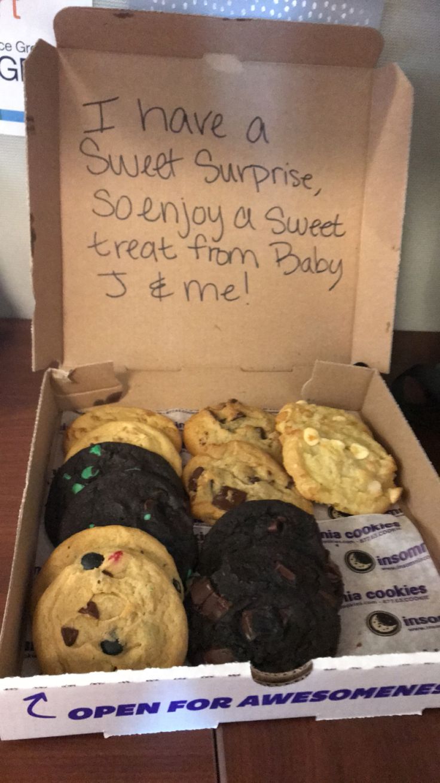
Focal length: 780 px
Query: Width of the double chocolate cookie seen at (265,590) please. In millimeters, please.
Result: I'd put it at 82 millimeters.
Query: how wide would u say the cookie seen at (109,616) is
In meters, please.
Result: 0.072 meters, roughly.
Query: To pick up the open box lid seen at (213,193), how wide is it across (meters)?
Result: Looks like 0.242 meters.
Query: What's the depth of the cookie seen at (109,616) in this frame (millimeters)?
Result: 368 millimeters from the camera.
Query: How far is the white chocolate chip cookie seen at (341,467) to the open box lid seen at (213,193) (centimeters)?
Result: Approximately 19.4 centimeters.
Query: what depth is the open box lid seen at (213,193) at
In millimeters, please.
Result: I'd say 505 millimeters.
